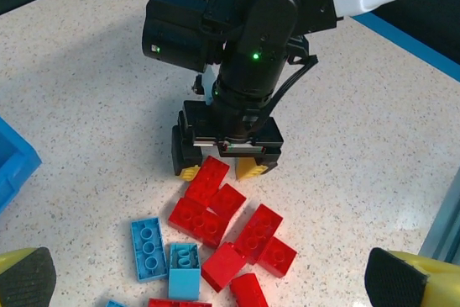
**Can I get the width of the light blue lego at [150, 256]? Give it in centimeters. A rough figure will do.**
Looks like 3 centimetres.

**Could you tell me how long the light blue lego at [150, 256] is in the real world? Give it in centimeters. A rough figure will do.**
Estimated 7 centimetres.

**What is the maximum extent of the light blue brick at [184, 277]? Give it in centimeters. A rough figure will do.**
I'd put the light blue brick at [184, 277] at 6 centimetres.

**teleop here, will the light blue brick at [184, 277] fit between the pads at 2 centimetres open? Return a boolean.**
false

